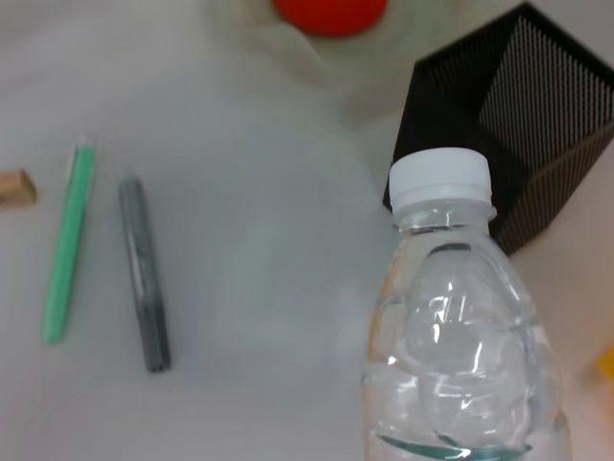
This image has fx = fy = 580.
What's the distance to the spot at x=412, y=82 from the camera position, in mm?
Maybe 260mm.
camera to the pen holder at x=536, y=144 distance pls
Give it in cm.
30.7cm from the camera.
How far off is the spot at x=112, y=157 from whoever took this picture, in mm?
Its depth is about 362mm.
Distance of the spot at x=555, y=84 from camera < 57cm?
yep
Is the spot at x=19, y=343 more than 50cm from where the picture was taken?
nope
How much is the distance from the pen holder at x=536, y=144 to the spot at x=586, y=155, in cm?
Estimated: 4.9cm.
